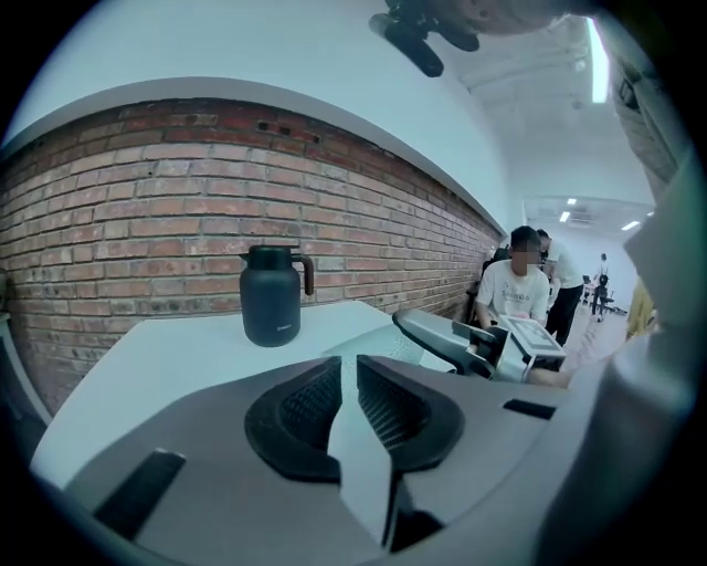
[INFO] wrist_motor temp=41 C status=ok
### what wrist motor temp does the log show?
41 C

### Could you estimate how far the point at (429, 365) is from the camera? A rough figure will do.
Approx. 302 millimeters

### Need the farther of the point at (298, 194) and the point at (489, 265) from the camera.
The point at (489, 265)

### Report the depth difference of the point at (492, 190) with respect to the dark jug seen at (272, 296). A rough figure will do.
Approx. 907 millimeters

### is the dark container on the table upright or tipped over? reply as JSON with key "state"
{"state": "upright"}

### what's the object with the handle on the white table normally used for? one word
Pouring

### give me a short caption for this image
Gripper at a table by a brick wall

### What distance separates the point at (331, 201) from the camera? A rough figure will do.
Approx. 576 millimeters

